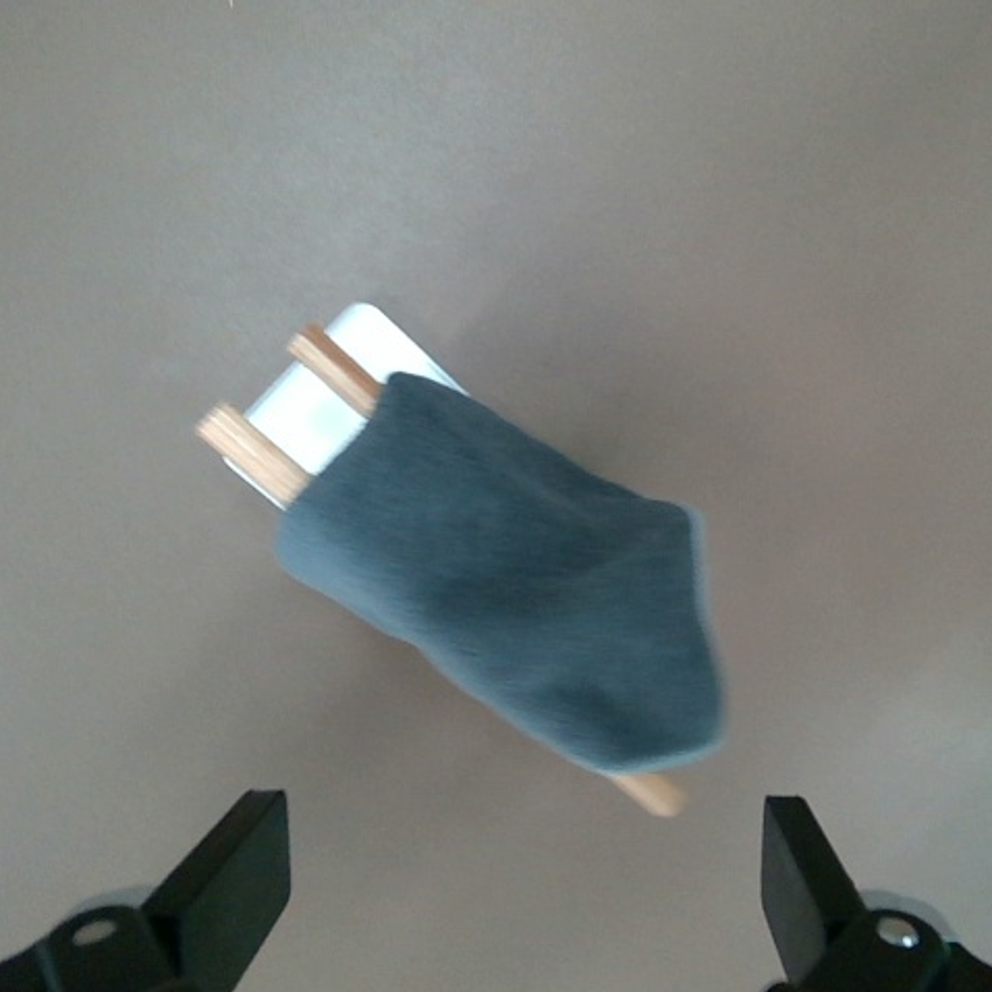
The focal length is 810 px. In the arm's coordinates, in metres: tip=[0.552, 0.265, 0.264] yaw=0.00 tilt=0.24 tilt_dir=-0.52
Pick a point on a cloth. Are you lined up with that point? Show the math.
Cloth: pixel (513, 590)
Going straight down, the gripper lands at: (473, 601)
Gap right in the image ≈ 0.016 m
Gap up in the image ≈ 0.001 m
Image right, in the arm's axes = (cos(yaw), sin(yaw)) = (cos(0.00), sin(0.00)) = (1.000, 0.000)
Image up, in the arm's axes = (-sin(yaw), cos(yaw)) = (0.000, 1.000)
Move = gap right × image right + gap up × image up = 0.016 × (1.000, 0.000) + 0.001 × (0.000, 1.000) = (0.016, 0.001) m
Goal = tip + move = (0.552, 0.265) + (0.016, 0.001) = (0.568, 0.266) m
Distance to move = √(0.016² + 0.001²) = 0.016 m
Lined up (within 0.02 m)? 0.016 < 0.02, so yes
